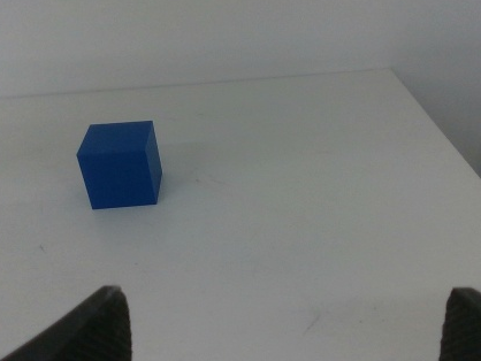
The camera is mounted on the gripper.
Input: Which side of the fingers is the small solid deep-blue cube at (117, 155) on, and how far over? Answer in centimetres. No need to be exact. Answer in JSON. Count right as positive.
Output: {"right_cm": -11}
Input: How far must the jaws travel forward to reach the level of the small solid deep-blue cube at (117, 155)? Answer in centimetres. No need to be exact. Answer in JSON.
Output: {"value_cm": 27}
